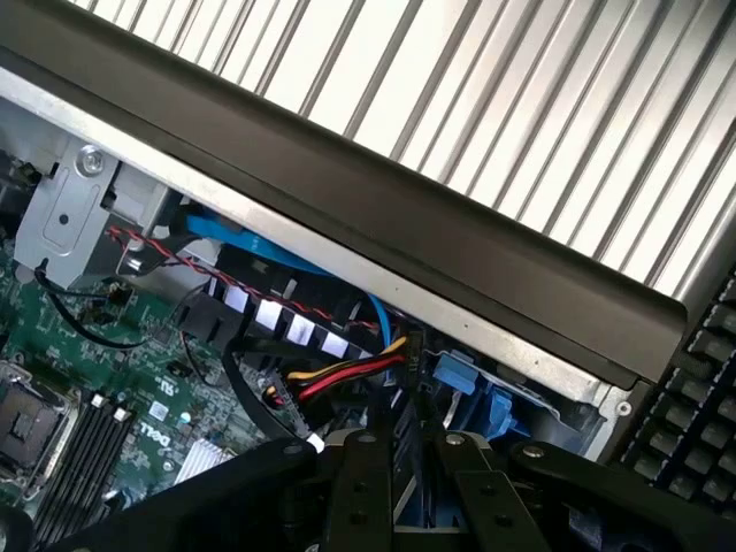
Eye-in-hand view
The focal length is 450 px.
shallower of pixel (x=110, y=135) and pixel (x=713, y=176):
Pixel (x=110, y=135)
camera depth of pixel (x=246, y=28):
35 cm
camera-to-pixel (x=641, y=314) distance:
16 cm
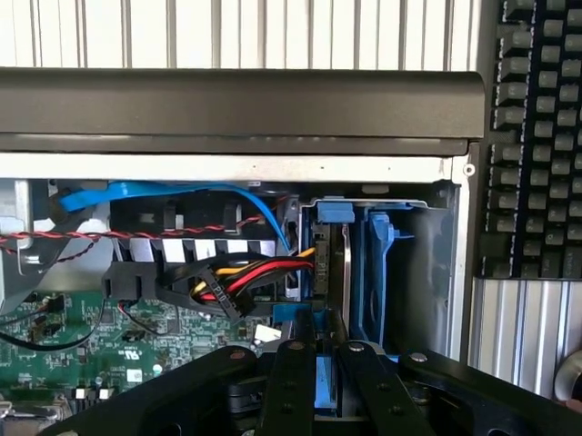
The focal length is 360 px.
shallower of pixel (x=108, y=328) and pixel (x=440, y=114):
Pixel (x=440, y=114)
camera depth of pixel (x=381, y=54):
31 cm
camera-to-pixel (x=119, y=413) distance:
7 cm
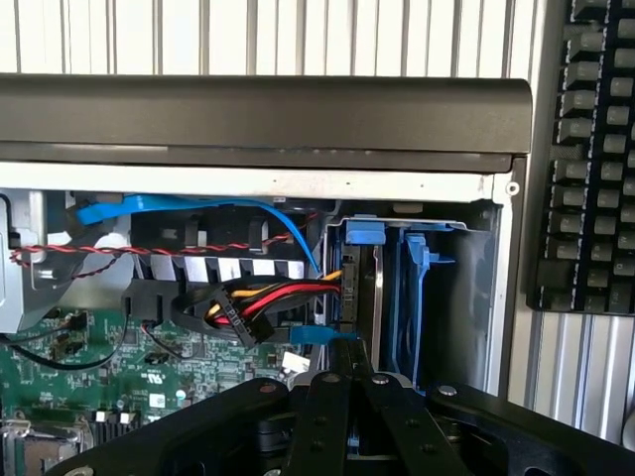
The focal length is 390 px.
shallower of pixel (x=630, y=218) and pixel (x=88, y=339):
Pixel (x=630, y=218)
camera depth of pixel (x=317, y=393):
10 cm
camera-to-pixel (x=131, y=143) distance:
15 cm
